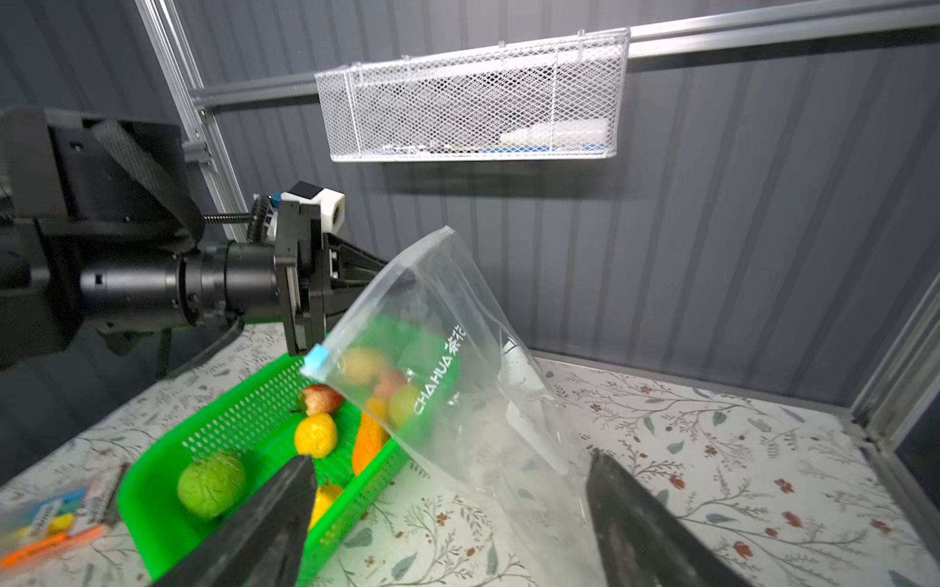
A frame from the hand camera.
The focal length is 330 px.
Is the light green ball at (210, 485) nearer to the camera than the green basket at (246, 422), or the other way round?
The light green ball.

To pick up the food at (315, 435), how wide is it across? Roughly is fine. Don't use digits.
Six centimetres.

